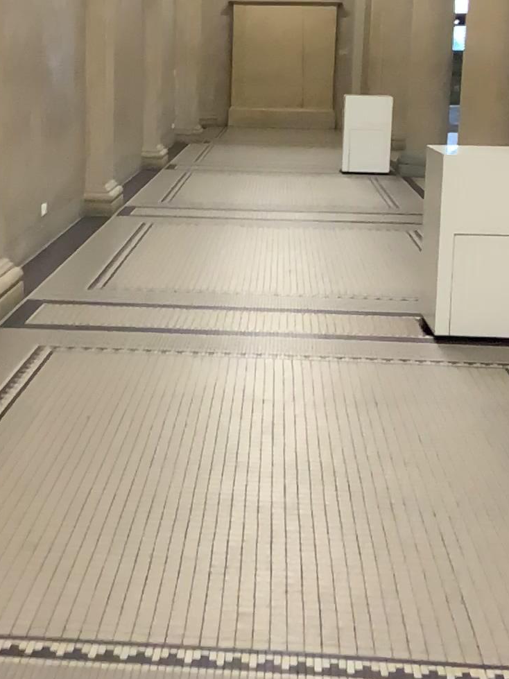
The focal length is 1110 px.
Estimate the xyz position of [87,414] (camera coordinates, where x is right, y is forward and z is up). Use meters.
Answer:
(-0.68, 4.55, -0.31)

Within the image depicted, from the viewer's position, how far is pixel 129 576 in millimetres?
3215

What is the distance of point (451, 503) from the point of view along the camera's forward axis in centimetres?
380

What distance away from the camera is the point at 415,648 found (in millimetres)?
2898

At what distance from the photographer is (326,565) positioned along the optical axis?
3.32m

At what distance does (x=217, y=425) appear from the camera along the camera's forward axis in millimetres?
4488

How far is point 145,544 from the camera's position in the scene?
3.41 m

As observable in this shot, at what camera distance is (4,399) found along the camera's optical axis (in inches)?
186

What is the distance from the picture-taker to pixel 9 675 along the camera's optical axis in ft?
8.87

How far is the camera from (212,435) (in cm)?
436
